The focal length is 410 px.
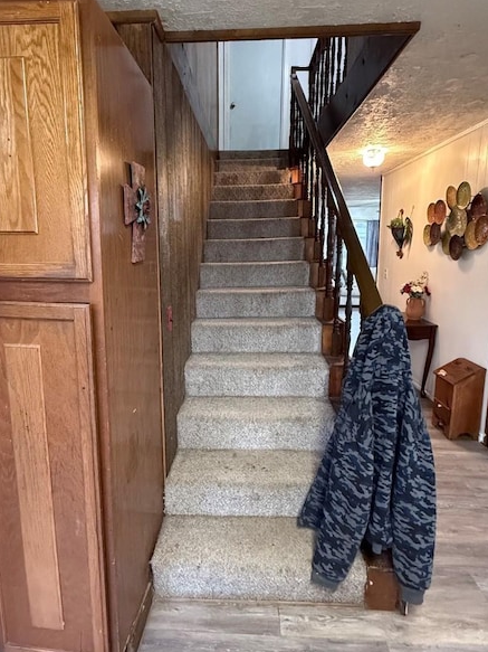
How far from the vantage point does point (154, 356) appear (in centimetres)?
166

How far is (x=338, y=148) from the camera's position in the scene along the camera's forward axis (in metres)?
3.63

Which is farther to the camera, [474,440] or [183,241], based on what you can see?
[474,440]

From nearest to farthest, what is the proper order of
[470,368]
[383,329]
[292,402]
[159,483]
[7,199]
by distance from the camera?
[7,199] → [383,329] → [159,483] → [292,402] → [470,368]

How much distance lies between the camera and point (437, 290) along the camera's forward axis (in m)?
3.81

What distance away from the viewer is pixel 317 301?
2685 mm

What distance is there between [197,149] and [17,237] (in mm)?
2014

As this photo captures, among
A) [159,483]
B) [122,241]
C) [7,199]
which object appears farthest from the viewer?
[159,483]

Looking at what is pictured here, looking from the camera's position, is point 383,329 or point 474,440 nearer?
point 383,329

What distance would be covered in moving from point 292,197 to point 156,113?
88.9 inches

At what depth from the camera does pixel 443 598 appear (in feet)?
5.79

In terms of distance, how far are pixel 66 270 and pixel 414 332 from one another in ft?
11.0

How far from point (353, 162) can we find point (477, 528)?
344cm

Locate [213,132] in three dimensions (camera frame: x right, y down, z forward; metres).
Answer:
(-0.31, -1.96, 4.04)

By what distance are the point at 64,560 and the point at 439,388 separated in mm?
2874

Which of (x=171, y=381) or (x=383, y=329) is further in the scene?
(x=171, y=381)

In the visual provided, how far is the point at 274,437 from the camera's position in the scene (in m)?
2.12

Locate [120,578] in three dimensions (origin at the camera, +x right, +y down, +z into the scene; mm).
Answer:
(-401, 807, 1329)

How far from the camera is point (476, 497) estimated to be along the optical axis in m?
2.47

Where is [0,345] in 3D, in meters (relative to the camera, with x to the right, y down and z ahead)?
(-0.70, 0.05, 1.15)

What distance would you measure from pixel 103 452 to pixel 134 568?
1.86ft

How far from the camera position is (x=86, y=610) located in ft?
4.26

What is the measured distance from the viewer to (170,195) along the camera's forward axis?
1.89m
